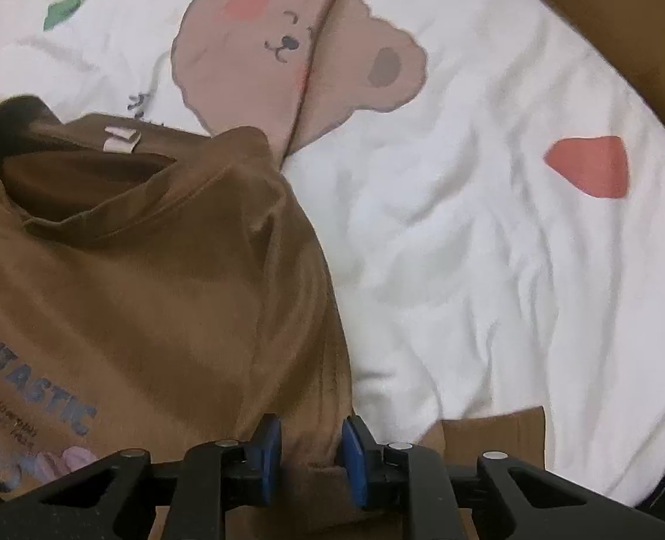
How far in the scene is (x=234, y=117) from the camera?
0.246 metres

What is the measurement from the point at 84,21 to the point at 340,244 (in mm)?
267

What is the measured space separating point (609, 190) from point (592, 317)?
0.349 feet

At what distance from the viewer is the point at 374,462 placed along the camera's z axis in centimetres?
9.0

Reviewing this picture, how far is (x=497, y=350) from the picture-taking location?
249mm

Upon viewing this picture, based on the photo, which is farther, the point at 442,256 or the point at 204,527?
the point at 442,256

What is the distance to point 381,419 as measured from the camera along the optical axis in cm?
22.6

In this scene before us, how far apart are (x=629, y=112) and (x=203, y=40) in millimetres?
357

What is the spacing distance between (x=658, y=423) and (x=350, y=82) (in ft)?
1.084

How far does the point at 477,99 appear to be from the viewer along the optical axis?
283 mm

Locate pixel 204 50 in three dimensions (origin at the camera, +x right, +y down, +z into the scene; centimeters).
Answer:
(-8.0, -14.4, 24.8)

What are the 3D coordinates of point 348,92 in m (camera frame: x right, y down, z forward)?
(0.010, -0.114, 0.261)

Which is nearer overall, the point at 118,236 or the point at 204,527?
the point at 204,527

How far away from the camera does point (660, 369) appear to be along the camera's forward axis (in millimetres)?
259

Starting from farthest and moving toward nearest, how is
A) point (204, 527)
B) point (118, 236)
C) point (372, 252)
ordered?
point (372, 252) > point (118, 236) > point (204, 527)

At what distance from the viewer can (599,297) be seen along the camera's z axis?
0.269m

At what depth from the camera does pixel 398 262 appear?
248mm

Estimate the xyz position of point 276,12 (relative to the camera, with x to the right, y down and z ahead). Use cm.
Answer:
(-3.6, -17.8, 26.0)

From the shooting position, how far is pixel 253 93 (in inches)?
9.78

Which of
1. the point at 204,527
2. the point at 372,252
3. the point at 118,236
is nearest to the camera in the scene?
the point at 204,527

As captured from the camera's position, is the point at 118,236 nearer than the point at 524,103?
Yes

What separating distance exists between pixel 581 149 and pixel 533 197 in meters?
0.075

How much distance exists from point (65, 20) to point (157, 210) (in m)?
0.223
